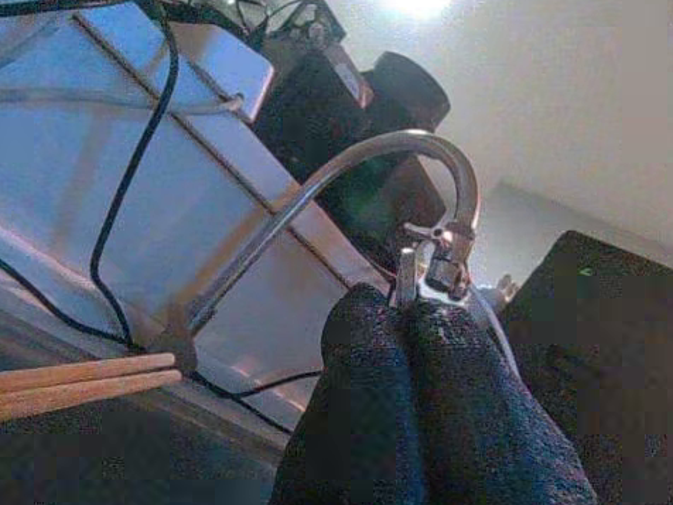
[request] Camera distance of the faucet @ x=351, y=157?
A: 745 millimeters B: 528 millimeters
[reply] B
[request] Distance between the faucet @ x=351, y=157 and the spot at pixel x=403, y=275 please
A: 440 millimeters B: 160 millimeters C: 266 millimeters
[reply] A
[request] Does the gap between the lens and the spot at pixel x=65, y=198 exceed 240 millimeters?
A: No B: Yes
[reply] B
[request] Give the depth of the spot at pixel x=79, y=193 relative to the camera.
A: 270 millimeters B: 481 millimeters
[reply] B
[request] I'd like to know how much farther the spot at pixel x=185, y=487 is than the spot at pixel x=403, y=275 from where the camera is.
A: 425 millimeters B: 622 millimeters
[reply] A
